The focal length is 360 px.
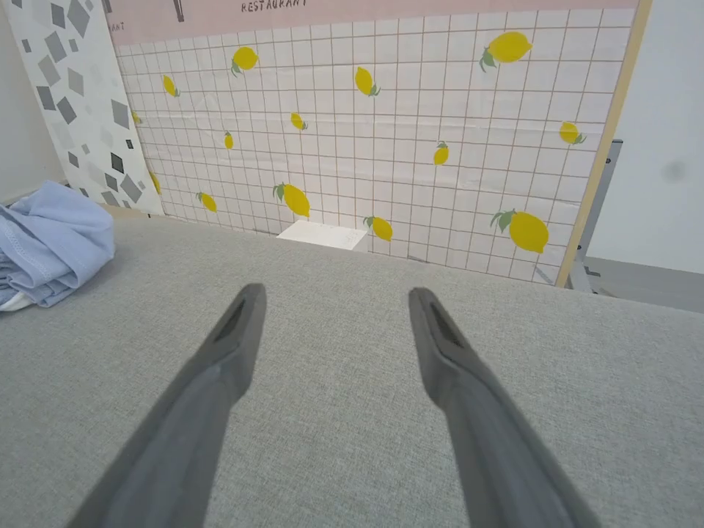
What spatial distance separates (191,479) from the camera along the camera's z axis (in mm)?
59

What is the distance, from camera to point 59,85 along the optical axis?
3.783 feet

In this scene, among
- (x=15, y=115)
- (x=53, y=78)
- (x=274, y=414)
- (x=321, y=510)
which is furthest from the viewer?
(x=15, y=115)

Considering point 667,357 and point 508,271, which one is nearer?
point 667,357

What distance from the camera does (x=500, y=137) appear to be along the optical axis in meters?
0.746

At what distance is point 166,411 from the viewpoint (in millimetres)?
63

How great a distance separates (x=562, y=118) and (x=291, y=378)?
711 mm

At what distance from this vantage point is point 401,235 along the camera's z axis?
3.101 feet

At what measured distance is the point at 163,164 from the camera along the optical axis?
3.787 feet

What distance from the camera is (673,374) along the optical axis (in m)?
0.257

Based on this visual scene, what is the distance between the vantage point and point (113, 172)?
128.1 cm

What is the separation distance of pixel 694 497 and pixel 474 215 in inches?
27.99

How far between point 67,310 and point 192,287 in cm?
11.7

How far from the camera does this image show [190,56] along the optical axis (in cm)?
91.3

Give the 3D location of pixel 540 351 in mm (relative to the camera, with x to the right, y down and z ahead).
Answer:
(138, 64, 274)

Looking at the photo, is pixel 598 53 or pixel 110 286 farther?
pixel 598 53

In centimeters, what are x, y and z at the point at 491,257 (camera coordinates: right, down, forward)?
(32.8, -1.6, 87.8)

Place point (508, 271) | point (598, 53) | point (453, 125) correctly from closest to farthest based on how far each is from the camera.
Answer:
point (598, 53) < point (453, 125) < point (508, 271)

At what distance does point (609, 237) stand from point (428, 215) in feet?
1.496

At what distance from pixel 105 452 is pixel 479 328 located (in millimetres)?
273

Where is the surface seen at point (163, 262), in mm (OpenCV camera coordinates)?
(-215, -2, 397)

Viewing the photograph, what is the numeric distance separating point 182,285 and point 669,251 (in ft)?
3.517

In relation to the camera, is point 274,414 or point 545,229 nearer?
point 274,414
